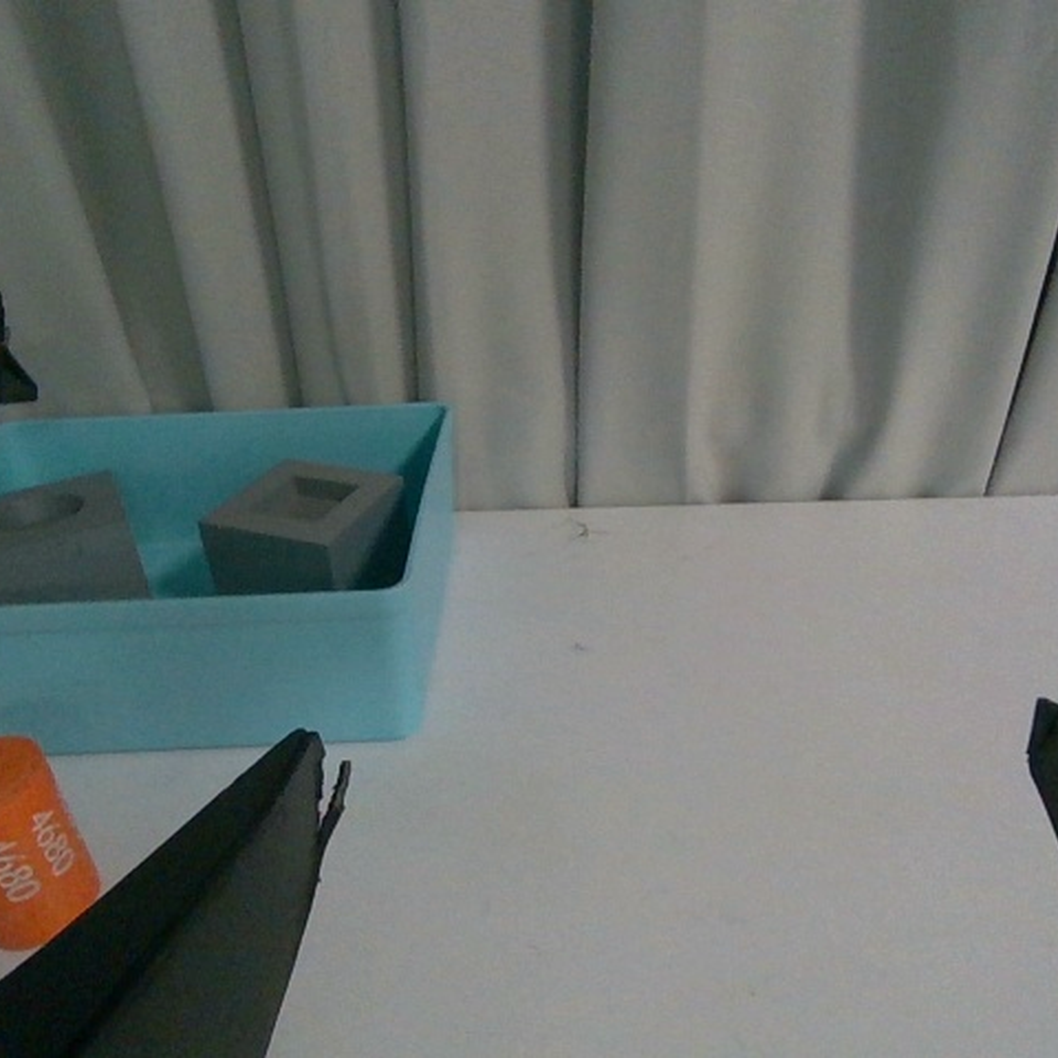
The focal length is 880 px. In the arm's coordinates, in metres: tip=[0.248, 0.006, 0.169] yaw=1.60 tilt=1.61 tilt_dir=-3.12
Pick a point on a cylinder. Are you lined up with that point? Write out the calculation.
Cylinder: pixel (3, 836)
Spot straight below the gripper: below the picture
Error right in the picture: about -0.235 m
Error up in the picture: about 0.168 m
Picture right, in the arm's axes = (cos(yaw), sin(yaw)) = (cos(1.60), sin(1.60)) = (-0.029, 1.000)
Picture up, in the arm's axes = (-sin(yaw), cos(yaw)) = (-1.000, -0.029)
Move = error right * picture right + error up * picture up = -0.235 * (-0.029, 1.000) + 0.168 * (-1.000, -0.029) = (-0.161, -0.240) m
Target = tip + move = (0.248, 0.006) + (-0.161, -0.240) = (0.087, -0.234) m
Length of the move = sqrt((-0.161)^2 + (-0.240)^2) = 0.289 m
Lined up (within 0.02 m)? 0.289 >= 0.02, so no
